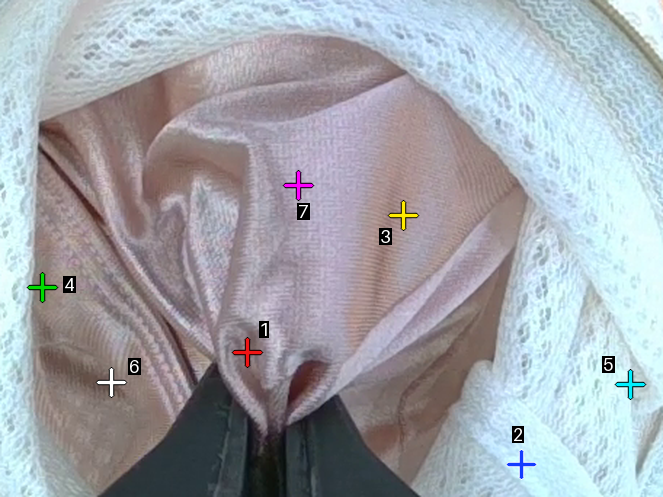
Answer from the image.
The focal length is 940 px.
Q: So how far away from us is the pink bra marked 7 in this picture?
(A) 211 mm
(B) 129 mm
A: B
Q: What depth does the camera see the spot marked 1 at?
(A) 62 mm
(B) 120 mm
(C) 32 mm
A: B
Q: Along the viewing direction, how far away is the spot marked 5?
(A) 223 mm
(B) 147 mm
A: B
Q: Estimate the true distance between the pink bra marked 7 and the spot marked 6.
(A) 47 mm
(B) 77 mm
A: A
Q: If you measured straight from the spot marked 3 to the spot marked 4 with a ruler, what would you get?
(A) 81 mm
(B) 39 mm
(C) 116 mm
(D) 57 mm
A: D
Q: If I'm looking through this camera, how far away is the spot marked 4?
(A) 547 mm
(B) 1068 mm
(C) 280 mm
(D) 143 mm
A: D
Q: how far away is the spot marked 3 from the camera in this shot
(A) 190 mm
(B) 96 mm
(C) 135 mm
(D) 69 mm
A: C
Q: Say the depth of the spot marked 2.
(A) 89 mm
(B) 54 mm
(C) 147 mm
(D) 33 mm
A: C
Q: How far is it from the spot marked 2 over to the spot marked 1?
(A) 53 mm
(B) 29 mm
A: A
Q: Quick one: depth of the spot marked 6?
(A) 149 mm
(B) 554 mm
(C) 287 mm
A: A
